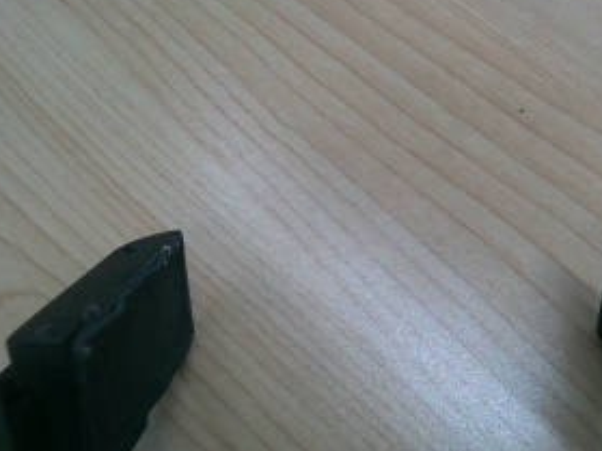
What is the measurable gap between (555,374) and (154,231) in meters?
0.10

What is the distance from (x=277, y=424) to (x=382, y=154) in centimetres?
6.8

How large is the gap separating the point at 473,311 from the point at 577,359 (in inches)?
0.90

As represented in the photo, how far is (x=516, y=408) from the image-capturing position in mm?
88

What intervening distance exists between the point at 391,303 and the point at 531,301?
0.101 ft

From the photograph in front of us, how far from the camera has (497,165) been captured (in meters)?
0.12

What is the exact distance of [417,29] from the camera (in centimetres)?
14.0

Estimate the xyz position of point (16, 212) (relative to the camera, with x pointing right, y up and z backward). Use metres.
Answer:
(-0.069, 0.003, -0.122)

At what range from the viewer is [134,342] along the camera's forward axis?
0.07m

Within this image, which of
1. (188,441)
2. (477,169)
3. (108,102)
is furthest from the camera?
(108,102)

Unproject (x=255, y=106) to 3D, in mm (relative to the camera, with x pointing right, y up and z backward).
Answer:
(-12, 33, -131)

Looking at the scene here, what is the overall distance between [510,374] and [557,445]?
0.050ft

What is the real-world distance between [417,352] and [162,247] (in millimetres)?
54

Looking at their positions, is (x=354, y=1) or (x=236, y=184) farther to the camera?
(x=354, y=1)

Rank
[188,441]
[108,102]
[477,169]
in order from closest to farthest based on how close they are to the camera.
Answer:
[188,441]
[477,169]
[108,102]

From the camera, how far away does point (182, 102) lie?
0.13 m

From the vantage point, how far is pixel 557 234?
0.10 m

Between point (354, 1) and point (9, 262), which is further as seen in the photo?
point (354, 1)

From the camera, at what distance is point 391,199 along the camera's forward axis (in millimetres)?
113

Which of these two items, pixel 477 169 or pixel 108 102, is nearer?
pixel 477 169

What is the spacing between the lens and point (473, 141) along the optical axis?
11.9 centimetres

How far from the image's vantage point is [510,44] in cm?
13.3

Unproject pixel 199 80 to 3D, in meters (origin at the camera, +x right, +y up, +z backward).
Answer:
(-0.028, 0.041, -0.137)
